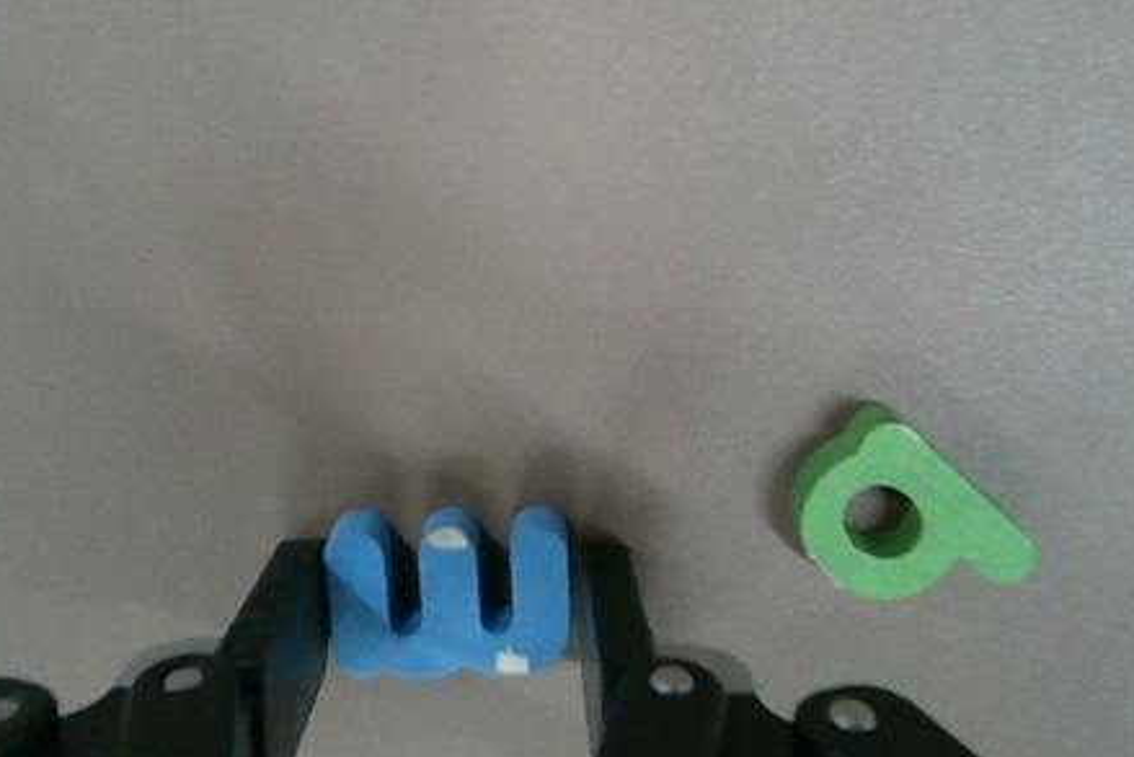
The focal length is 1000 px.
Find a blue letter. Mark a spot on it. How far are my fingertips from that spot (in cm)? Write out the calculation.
Where the fingertips would meet: pixel (449, 635), depth: about 16.4 cm
Blue letter: pixel (448, 595), depth: about 14.4 cm
Ahead = object depth - fingertip depth = 14.4 - 16.4 = -2.0 cm
Right of the fingertips: about 0.1 cm
Down from the fingertips: about -1.3 cm
Distance = sqrt(ahead^2 + right^2 + down^2) = sqrt((-2.0)^2 + 0.1^2 + (-1.3)^2) = 2.4 cm
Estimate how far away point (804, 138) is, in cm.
14.1
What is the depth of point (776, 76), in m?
0.139
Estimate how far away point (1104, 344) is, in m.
0.144
